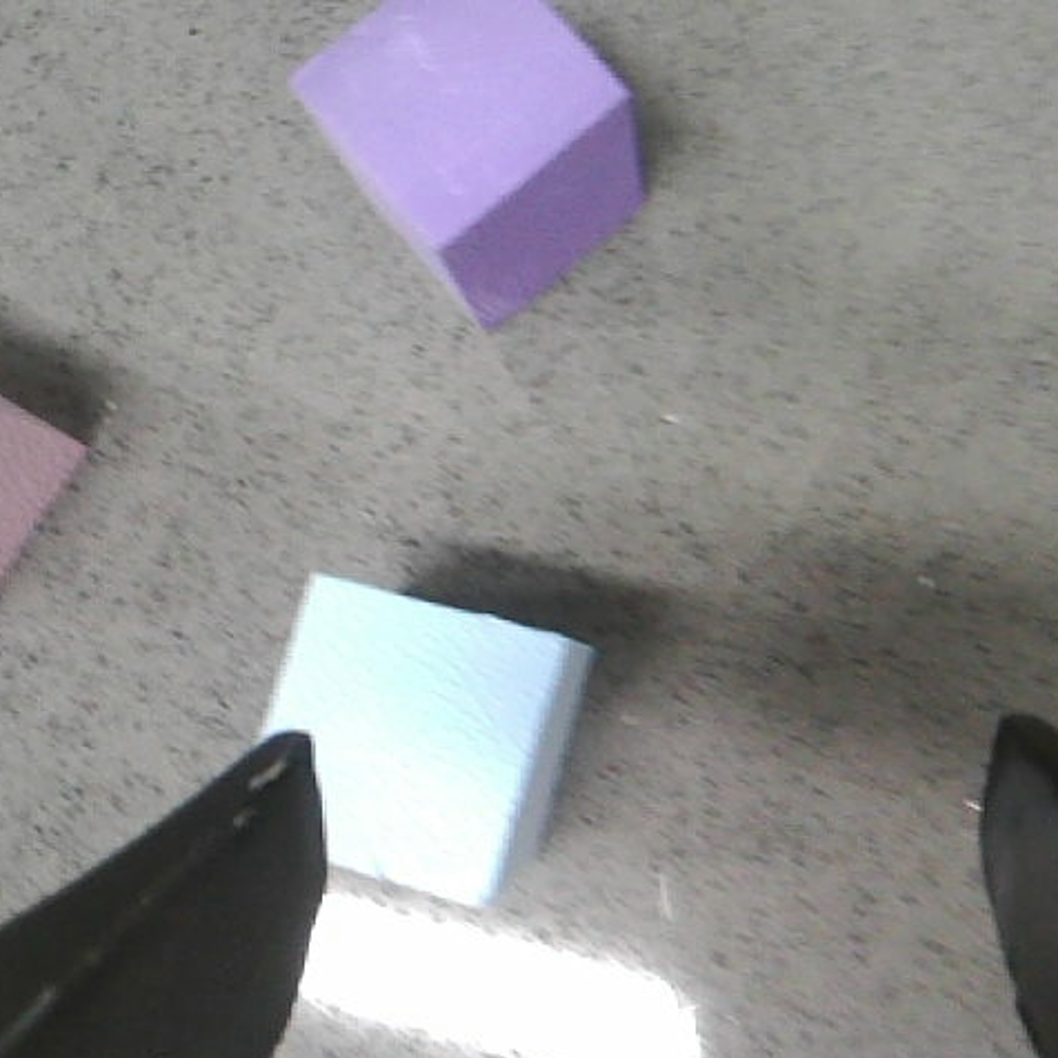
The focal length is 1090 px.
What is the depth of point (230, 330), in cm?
32.0
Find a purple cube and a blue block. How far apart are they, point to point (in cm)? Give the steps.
Purple cube: at (474, 116), depth ≈ 26.3 cm
Blue block: at (434, 710), depth ≈ 23.6 cm
Difference across the image ≈ 13.7 cm
Depth difference = 26.3 − 23.6 = 2.7 cm
Straight-line distance = √(difference across the image² + depth difference²) = √(13.7² + 2.7²) = 14.0 cm
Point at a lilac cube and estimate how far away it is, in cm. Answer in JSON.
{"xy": [10, 465], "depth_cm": 28.7}
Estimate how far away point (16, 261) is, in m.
0.325
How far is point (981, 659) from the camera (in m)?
0.295
